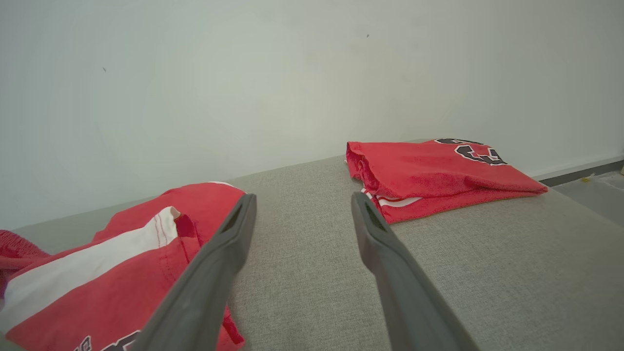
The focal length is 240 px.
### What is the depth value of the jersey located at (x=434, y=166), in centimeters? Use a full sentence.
The range from the camera to the jersey located at (x=434, y=166) is 30.4 cm.

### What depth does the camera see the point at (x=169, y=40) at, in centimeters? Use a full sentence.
The point at (x=169, y=40) appears at a camera distance of 48.4 cm.

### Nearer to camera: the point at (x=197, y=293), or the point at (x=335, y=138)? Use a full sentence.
The nearer to the camera, of the point at (x=197, y=293) and the point at (x=335, y=138), is the point at (x=197, y=293).

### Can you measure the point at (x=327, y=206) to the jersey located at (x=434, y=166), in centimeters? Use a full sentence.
The 3D distance between the point at (x=327, y=206) and the jersey located at (x=434, y=166) comes to 14.5 cm.

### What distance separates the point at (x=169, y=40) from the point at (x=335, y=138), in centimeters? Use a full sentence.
The vector from the point at (x=169, y=40) to the point at (x=335, y=138) has a length of 41.8 cm.

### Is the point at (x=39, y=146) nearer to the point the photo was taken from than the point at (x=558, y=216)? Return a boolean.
false

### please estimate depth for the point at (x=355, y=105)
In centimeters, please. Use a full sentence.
Measured from the camera, the point at (x=355, y=105) is 57.9 cm away.

